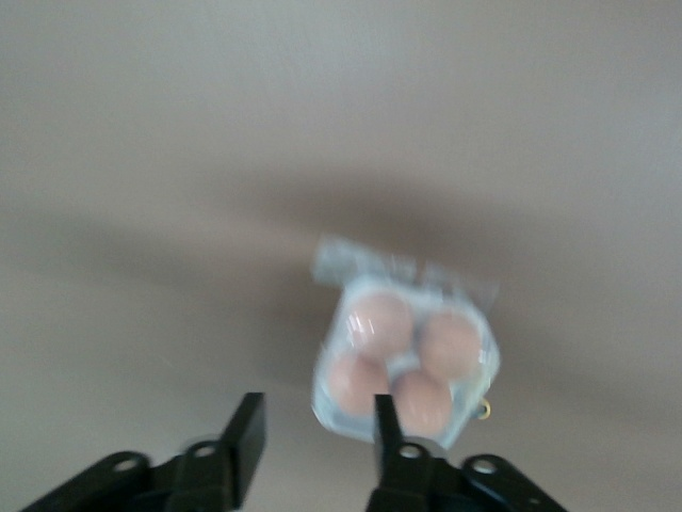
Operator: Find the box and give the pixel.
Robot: x=406, y=357
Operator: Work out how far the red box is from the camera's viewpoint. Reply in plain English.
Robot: I can't see the red box here.
